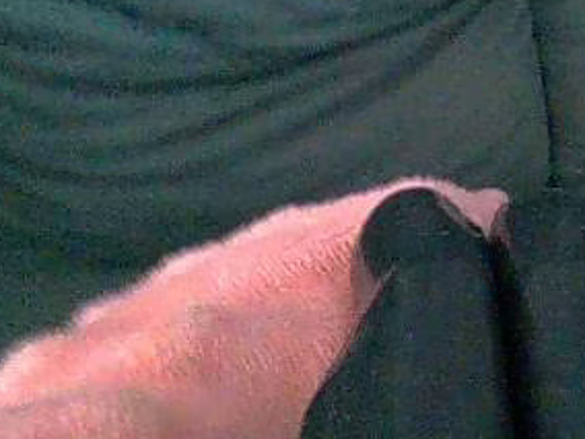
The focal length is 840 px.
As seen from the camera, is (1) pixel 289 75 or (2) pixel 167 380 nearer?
(2) pixel 167 380

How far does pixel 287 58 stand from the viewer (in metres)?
0.60

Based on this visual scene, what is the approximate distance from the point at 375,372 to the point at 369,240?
0.02 m

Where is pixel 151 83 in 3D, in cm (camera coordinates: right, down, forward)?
(-9.5, -9.4, 59.5)

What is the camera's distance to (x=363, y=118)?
24.91 inches

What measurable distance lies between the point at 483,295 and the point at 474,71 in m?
0.61

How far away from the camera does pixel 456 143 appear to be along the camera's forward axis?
660 mm

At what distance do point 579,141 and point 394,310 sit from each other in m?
0.67

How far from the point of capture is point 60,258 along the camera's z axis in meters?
0.64

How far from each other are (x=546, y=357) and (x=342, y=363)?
0.66 inches

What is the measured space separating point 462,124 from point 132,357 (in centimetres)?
58.6

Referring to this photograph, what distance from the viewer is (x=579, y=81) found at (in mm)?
682

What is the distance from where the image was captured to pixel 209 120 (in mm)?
608

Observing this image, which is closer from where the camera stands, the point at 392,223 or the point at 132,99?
the point at 392,223

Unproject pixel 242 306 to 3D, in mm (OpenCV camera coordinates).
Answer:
(-6, 11, 109)

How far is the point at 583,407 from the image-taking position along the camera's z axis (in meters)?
0.06

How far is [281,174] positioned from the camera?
627mm

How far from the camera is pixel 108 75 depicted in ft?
1.94

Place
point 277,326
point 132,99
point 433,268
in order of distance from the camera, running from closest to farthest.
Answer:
1. point 433,268
2. point 277,326
3. point 132,99

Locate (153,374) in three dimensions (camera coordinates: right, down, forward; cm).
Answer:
(-1.5, 1.7, 9.6)

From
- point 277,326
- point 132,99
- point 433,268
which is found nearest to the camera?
point 433,268
